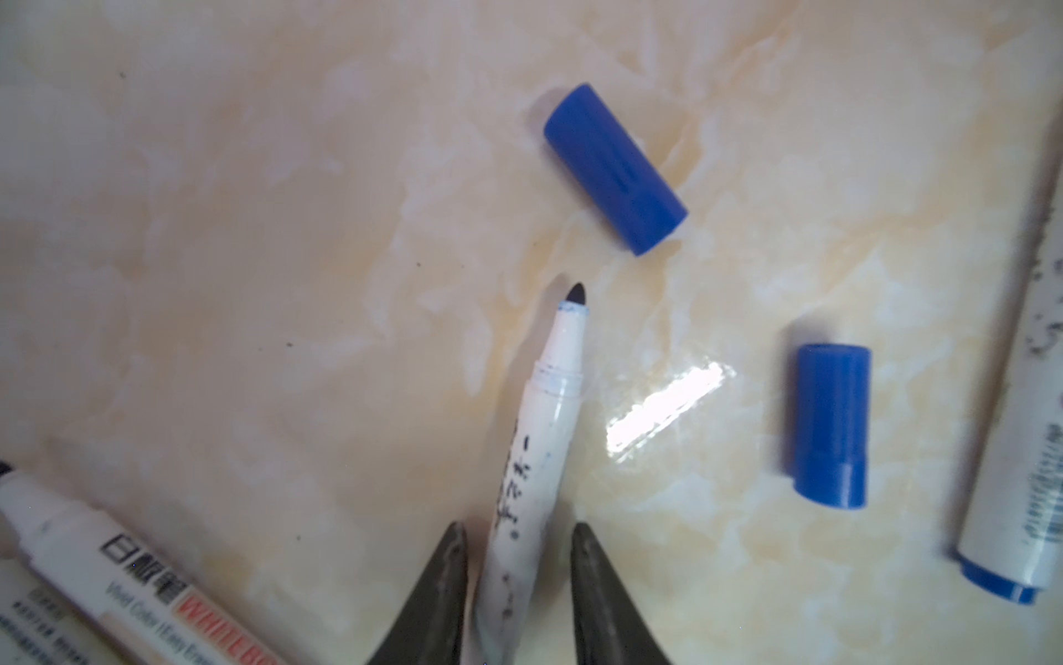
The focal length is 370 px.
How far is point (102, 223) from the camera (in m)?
0.088
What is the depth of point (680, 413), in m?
0.095
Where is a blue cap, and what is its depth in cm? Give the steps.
Location: (595, 148)
Endpoints: (560, 103), (664, 236)
Span in pixels = √((664 - 560)² + (236 - 103)²) = 169 px
Real span ≈ 3.4 cm
Depth = focal length · real span / span in pixels = 370 · 3.4 / 169 = 7.4 cm
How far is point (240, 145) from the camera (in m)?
0.087
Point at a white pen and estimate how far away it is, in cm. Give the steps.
Location: (548, 414)
Endpoints: (505, 467), (560, 480)
Span in pixels = √((560 - 505)² + (480 - 467)²) = 57 px
Real span ≈ 1.3 cm
Depth = focal length · real span / span in pixels = 370 · 1.3 / 57 = 8.4 cm
